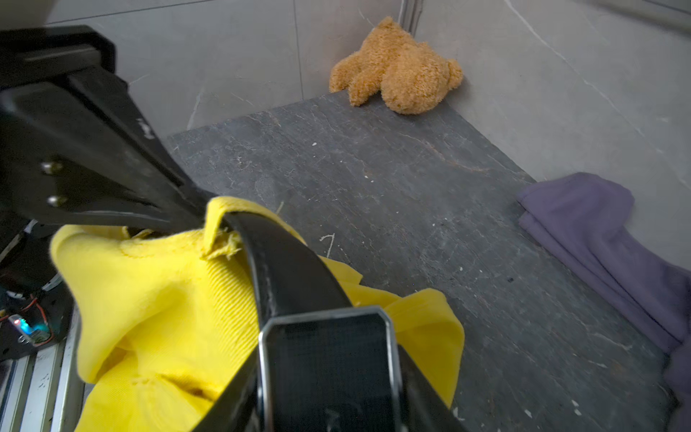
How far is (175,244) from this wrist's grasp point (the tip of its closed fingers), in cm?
9.1

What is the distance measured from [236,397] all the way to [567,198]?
46.8cm

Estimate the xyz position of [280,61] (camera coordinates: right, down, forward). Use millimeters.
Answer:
(-122, -336, 560)

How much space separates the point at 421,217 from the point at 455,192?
0.272 feet

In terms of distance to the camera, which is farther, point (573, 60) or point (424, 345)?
point (573, 60)

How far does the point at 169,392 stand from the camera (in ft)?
0.46

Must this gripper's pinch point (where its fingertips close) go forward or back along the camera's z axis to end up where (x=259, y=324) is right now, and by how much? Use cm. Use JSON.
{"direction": "back", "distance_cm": 2.3}

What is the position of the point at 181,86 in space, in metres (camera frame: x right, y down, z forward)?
(-0.325, -0.260, 0.519)

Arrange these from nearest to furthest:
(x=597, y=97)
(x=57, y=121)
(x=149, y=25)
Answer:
1. (x=57, y=121)
2. (x=597, y=97)
3. (x=149, y=25)

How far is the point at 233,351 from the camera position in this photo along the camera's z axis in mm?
111

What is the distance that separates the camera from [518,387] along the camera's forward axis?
26.4cm

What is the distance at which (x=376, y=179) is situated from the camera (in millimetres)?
431

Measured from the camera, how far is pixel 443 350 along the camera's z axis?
9.97 inches

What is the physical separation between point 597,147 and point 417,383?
0.48 meters

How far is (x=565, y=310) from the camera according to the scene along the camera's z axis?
1.003 feet

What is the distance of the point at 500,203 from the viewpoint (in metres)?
0.40

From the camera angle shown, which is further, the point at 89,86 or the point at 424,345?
the point at 424,345

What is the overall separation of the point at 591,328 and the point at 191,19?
29.97 inches

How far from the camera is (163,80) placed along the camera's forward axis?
49.9 centimetres

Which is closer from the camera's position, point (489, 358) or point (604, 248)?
point (489, 358)

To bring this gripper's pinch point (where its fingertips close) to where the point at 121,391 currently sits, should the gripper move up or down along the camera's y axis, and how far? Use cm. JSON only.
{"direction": "down", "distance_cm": 5.5}

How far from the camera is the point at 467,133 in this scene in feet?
1.62

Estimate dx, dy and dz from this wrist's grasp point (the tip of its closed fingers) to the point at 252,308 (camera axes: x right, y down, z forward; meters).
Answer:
(-0.037, -0.012, 0.015)

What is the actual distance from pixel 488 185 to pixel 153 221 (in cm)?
47.1

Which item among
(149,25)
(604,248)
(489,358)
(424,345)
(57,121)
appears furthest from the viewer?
(149,25)

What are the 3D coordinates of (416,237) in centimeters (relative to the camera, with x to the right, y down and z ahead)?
(12.7, 2.9, 36.7)

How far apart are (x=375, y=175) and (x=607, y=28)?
341 mm
